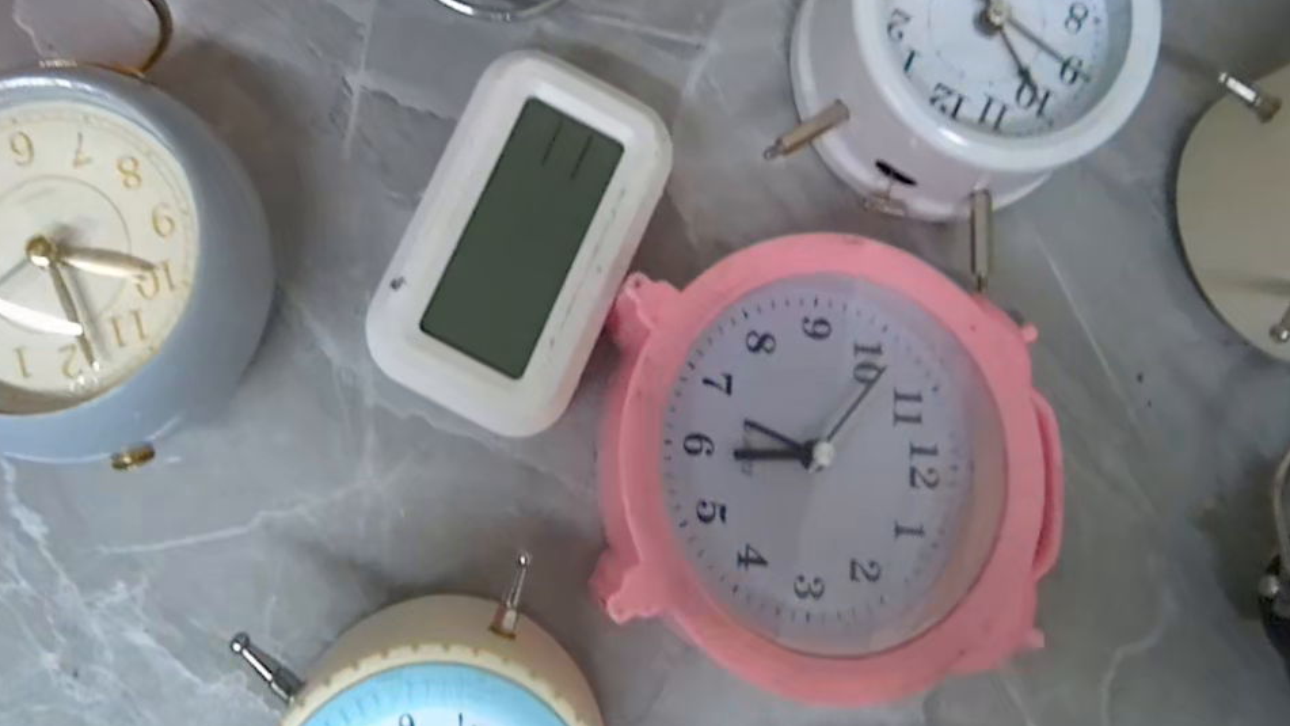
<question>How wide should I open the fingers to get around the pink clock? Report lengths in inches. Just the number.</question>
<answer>4.4</answer>
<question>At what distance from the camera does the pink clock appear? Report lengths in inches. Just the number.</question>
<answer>9.0</answer>
